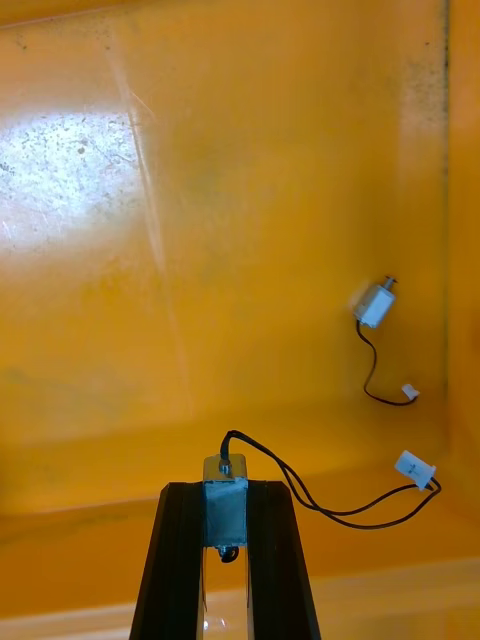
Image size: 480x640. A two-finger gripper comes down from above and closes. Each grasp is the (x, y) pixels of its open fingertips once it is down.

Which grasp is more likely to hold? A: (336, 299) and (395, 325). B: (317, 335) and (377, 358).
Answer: A

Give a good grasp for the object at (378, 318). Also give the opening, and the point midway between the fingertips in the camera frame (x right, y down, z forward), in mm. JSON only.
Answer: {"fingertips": [[349, 284], [400, 311]], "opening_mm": 33, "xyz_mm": [78, -7, 213]}

